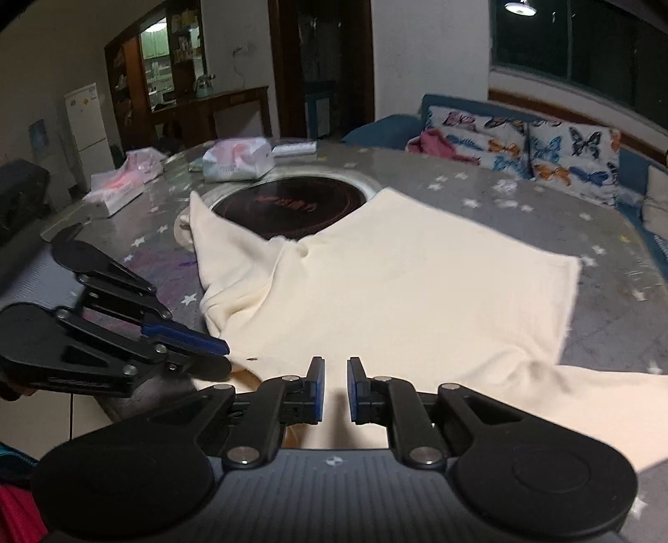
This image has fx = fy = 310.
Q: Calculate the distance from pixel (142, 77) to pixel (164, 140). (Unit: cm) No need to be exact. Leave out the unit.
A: 107
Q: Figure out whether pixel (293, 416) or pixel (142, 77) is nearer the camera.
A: pixel (293, 416)
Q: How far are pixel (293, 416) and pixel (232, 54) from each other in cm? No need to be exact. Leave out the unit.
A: 289
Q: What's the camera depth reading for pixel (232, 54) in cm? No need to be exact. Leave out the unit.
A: 197
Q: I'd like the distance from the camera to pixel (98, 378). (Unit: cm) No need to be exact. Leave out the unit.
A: 12
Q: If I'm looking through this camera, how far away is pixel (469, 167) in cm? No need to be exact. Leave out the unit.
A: 55
